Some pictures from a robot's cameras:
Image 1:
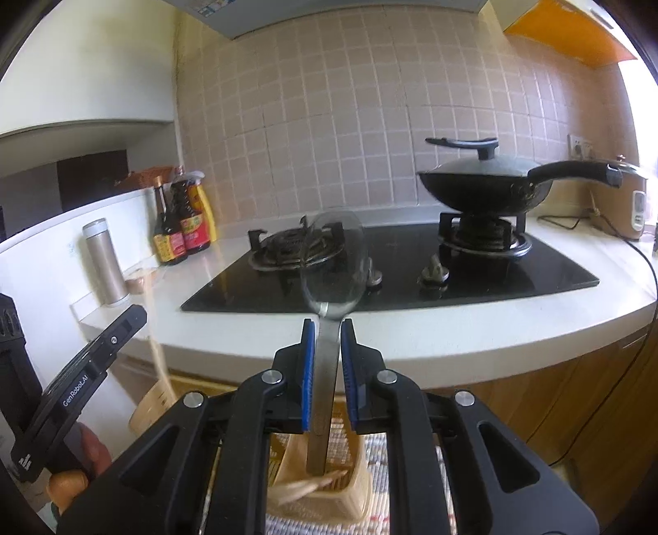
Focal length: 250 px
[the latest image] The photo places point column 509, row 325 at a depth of 9.2 inches.
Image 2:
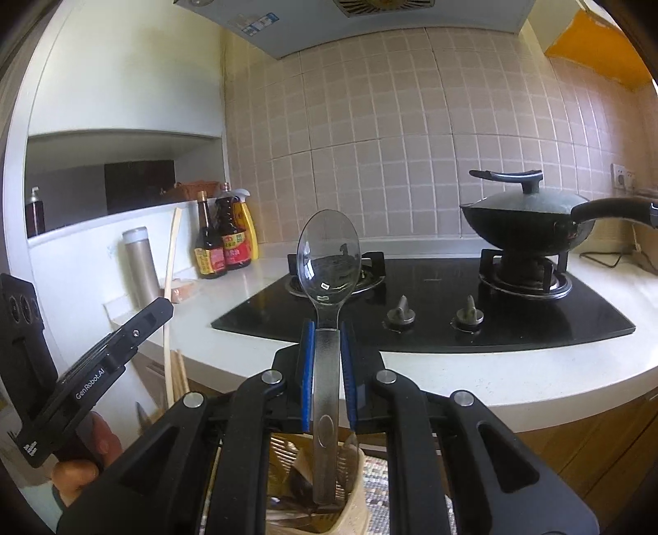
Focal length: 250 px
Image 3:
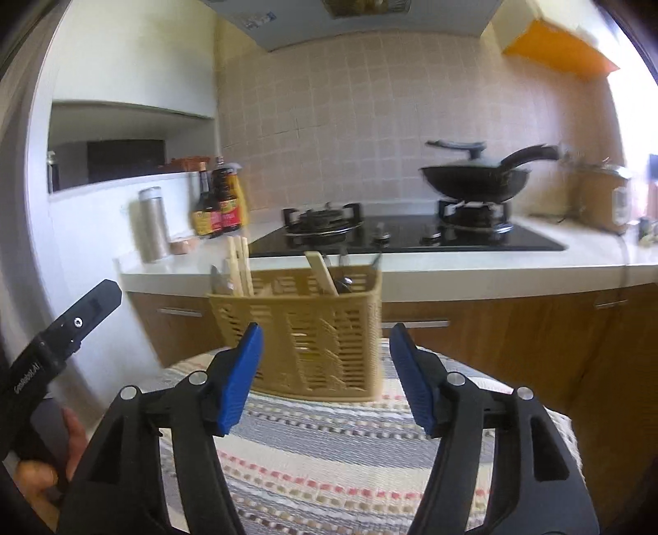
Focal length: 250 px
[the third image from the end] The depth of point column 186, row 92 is 27.0 inches.
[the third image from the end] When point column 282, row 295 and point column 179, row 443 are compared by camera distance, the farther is point column 282, row 295.
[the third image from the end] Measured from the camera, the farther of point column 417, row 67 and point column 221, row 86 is point column 221, row 86.
